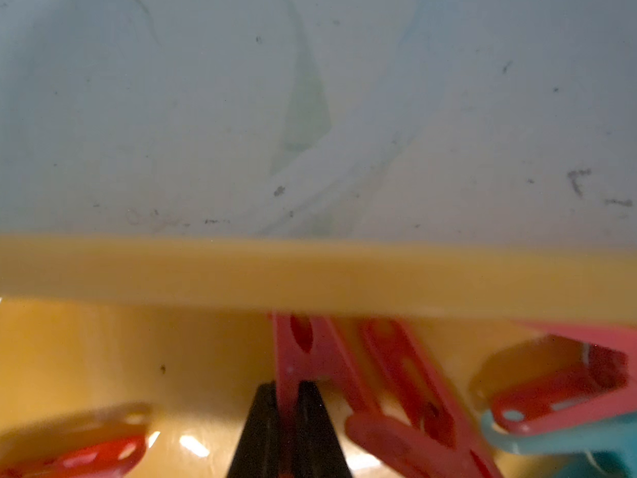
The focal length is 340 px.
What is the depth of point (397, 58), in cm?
9.2
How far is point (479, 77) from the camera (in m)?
0.09
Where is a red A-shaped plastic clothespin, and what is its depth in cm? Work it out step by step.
Pixel: (421, 444)
Opposite edges: (358, 444), (450, 388)
Size in the image = sqrt((450 - 358)^2 + (444 - 388)^2) = 108 px
Real size ≈ 2.8 cm
Depth = focal length * real size / size in the image = 340 * 2.8 / 108 = 8.8 cm
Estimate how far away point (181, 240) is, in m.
0.10
